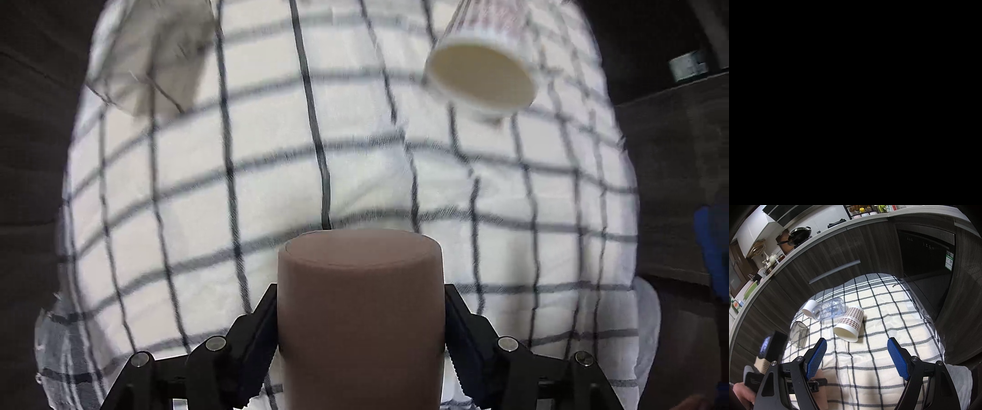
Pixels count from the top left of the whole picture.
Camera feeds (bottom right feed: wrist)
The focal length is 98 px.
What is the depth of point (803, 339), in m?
0.328
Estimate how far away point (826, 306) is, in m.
0.337
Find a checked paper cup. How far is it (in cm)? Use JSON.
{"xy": [848, 323], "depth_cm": 24.1}
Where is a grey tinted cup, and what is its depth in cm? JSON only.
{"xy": [798, 334], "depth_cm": 31.0}
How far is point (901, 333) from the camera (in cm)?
23.5
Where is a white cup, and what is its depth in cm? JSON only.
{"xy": [809, 306], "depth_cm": 37.4}
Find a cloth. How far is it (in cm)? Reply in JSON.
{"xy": [871, 359], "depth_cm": 22.2}
